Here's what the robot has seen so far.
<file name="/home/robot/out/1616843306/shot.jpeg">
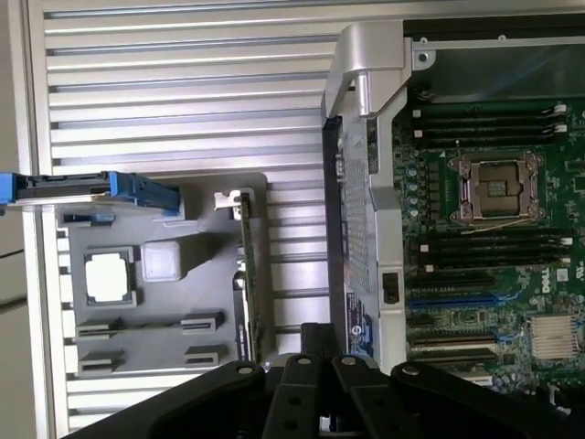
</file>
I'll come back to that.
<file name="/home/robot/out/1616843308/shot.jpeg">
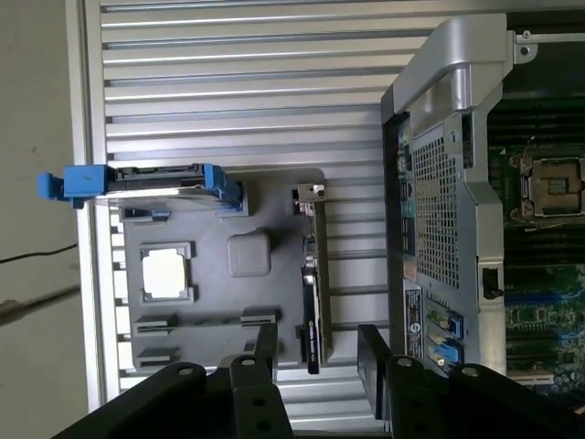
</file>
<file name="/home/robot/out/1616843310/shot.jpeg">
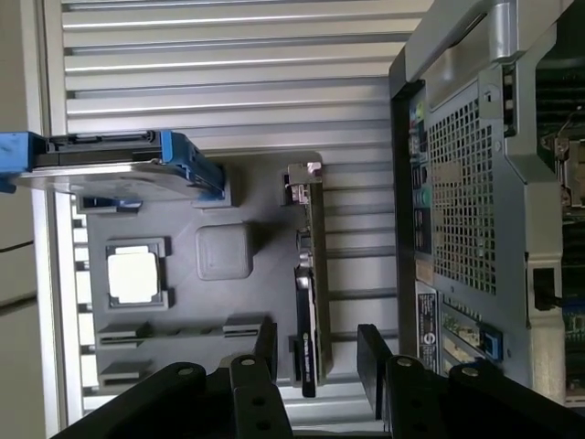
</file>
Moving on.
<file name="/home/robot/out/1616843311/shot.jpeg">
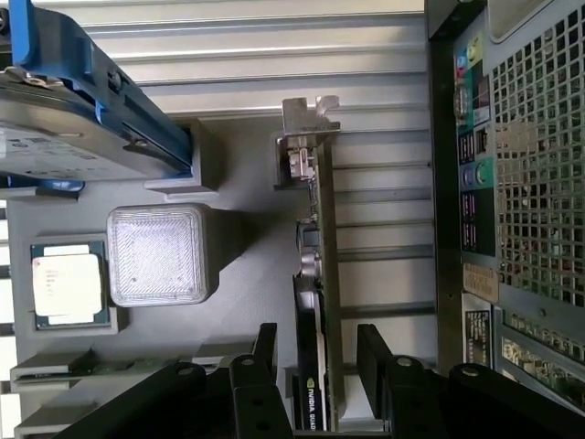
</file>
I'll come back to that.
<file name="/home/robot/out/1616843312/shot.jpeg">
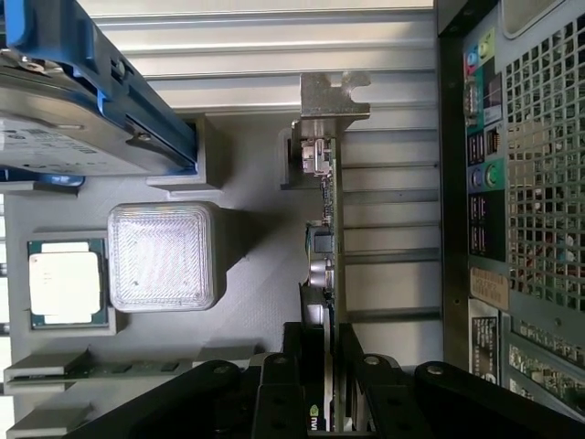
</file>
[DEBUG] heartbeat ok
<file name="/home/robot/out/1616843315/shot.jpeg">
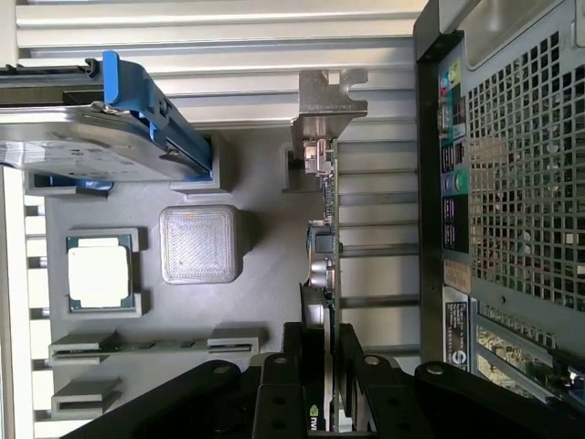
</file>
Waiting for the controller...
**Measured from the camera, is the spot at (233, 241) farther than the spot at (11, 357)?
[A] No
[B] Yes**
A

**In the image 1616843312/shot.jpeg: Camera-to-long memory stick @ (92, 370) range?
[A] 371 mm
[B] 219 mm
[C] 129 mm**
B

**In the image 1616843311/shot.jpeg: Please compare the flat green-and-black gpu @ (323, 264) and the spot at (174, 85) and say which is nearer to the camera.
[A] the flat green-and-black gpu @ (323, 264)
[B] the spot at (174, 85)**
A

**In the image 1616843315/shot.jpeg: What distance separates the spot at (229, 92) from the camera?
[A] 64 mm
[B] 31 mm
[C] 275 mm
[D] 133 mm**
C

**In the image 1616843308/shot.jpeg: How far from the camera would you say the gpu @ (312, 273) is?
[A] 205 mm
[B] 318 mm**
B

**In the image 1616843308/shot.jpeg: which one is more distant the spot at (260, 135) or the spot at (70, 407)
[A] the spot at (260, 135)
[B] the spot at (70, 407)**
B

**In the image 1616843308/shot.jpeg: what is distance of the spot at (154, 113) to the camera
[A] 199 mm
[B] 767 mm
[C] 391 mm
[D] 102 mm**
C

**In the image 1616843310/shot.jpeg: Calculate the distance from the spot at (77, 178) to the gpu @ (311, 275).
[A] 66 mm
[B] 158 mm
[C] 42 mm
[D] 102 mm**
B

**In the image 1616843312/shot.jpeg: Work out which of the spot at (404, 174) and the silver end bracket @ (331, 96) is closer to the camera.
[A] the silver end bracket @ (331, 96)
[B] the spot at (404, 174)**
A

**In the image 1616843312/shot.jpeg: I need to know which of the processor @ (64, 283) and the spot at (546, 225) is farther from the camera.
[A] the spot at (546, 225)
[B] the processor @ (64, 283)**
B

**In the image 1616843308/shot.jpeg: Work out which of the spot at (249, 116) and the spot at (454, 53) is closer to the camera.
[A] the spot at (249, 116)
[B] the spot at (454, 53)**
B

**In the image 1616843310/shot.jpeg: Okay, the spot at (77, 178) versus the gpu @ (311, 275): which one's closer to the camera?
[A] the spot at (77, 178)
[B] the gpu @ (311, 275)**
A

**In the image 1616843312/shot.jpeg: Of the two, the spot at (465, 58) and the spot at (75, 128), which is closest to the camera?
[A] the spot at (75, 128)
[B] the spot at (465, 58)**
A

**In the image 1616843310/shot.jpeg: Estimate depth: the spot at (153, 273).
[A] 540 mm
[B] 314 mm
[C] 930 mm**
B

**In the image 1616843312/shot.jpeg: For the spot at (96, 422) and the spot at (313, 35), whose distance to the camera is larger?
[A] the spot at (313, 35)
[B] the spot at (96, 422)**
A

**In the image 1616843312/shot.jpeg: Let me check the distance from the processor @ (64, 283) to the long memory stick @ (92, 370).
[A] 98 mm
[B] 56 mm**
B

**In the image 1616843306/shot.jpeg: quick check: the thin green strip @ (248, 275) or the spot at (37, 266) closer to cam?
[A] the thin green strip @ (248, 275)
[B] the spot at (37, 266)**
A

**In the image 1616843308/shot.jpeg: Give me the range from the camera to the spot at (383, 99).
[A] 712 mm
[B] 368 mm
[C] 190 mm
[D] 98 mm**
B

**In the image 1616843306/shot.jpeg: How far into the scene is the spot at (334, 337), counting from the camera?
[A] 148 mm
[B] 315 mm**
A

